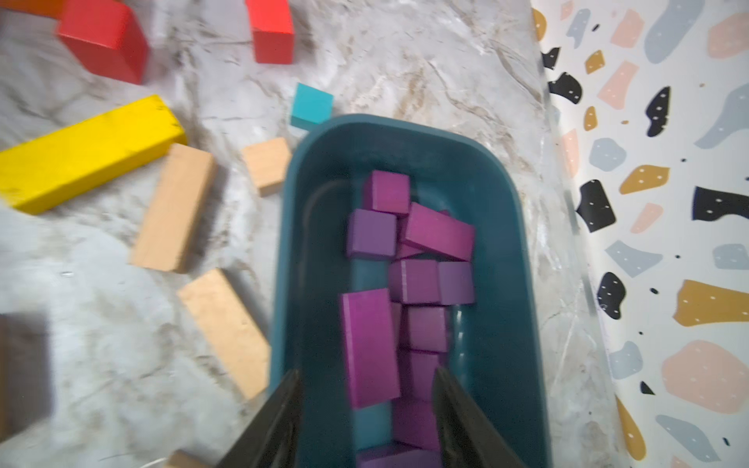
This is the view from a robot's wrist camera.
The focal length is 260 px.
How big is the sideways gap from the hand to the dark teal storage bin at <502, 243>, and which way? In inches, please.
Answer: Right 3.9 in
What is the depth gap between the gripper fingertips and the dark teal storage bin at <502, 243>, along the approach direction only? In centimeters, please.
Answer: 11.1 cm
